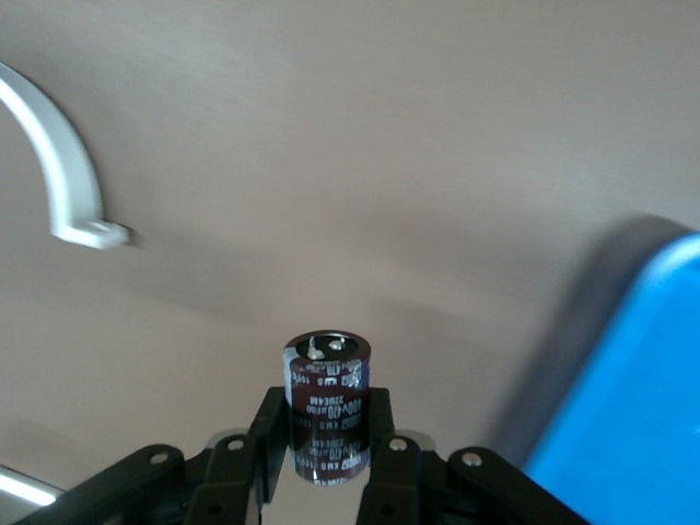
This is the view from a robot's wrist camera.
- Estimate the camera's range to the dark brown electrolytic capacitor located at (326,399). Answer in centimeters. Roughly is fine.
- 14 centimeters
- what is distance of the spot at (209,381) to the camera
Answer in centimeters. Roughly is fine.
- 28 centimeters
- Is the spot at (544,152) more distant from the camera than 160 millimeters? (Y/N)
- Y
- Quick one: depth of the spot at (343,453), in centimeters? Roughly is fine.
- 14 centimeters
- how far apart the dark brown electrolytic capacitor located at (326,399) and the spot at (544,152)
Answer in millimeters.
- 188 millimeters
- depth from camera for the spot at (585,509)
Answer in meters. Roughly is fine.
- 0.30 meters
